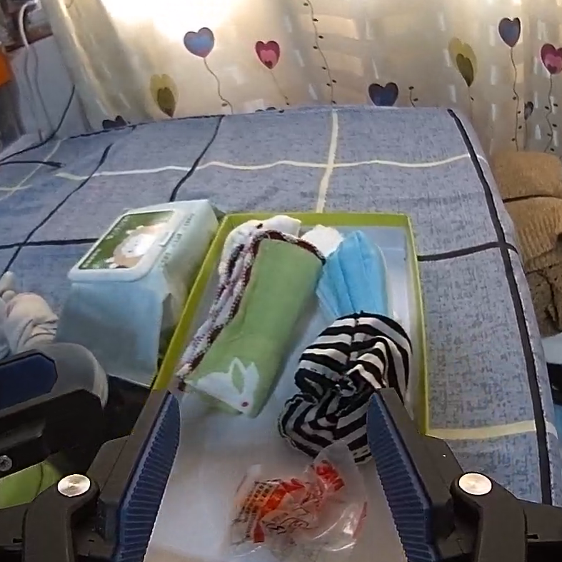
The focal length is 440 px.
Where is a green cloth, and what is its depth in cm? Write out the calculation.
Pixel: (241, 365)
Edge pixels: (220, 401), (300, 247)
Apparent span = √((300 - 220)² + (401 - 247)²) = 174 px
Actual span ≈ 10.5 cm
Depth = focal length · actual span / apparent span = 440 · 10.5 / 174 = 26.6 cm
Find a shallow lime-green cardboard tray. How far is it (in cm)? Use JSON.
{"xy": [340, 221], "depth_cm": 34.7}
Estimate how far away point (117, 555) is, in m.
0.07
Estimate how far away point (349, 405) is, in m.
0.22
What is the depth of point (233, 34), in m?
0.59
